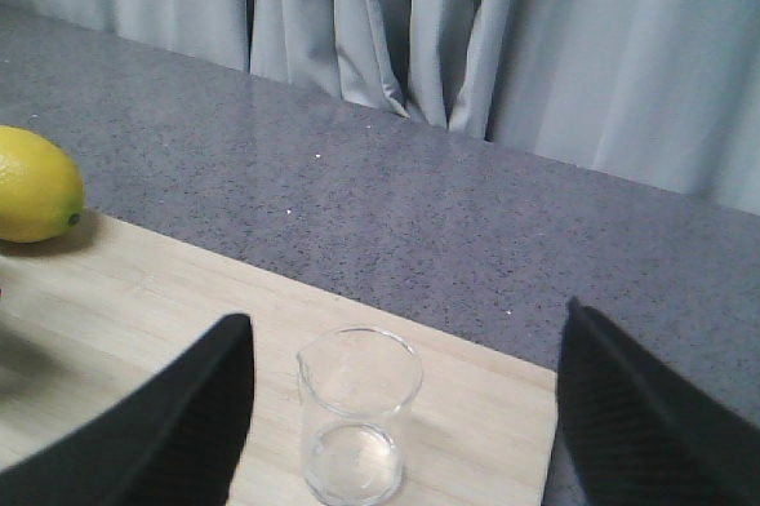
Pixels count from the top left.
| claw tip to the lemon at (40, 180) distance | 32.8 centimetres |
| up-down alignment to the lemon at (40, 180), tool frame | 5.5 centimetres down |
